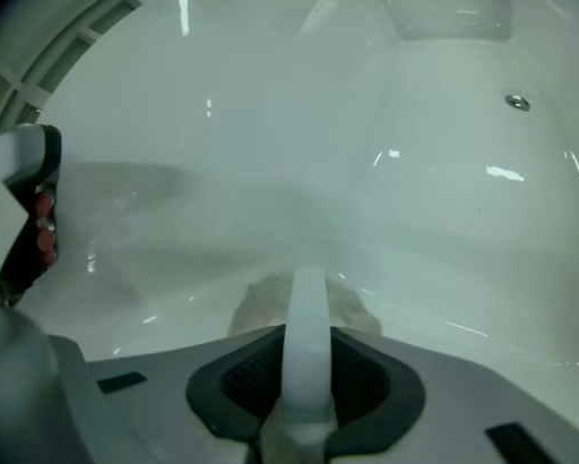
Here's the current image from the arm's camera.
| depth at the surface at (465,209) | 19.2 cm. |
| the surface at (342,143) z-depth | 30.9 cm. |
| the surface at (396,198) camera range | 27.5 cm. |
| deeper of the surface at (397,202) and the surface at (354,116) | The surface at (354,116). |
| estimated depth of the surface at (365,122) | 31.9 cm. |
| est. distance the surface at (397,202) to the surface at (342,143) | 15.8 cm. |
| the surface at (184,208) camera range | 27.7 cm. |
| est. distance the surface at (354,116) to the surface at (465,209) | 28.5 cm. |
